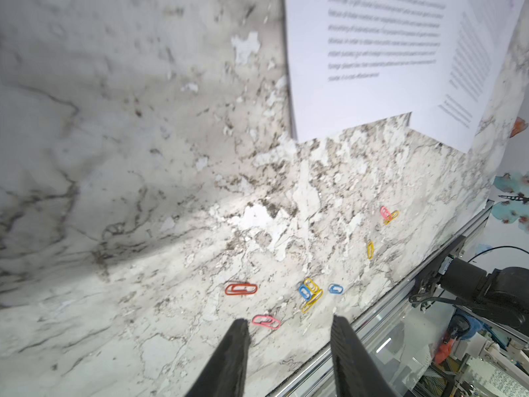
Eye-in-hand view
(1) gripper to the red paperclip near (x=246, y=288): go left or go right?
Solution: left
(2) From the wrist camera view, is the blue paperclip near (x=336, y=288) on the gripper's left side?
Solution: no
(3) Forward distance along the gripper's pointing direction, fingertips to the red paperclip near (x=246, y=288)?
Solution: 5.2 cm.
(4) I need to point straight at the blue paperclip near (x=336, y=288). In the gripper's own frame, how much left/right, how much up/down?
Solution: 5.3 cm to the right, then 9.3 cm down.
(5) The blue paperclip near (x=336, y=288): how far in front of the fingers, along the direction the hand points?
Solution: Roughly 10.8 cm.
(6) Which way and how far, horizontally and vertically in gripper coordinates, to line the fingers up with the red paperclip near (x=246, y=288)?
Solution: 2.8 cm to the left, then 3.4 cm down.
